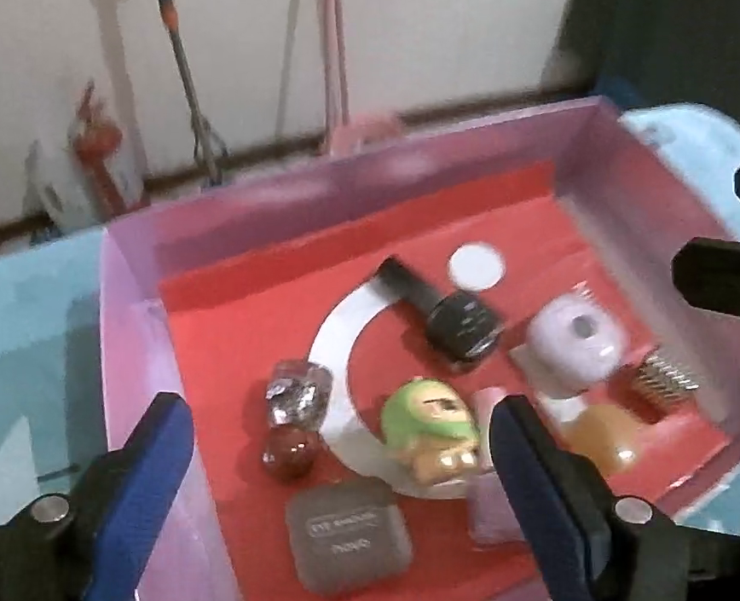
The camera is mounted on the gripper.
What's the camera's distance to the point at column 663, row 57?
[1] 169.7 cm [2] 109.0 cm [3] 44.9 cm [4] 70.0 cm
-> 2
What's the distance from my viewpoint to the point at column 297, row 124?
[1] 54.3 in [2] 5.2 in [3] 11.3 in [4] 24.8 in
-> 1
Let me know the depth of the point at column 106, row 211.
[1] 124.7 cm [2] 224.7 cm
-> 1
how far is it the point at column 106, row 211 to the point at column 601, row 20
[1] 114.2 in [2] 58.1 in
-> 2
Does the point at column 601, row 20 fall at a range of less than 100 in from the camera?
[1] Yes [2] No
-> 1
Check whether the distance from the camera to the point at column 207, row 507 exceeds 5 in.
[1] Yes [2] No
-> 1
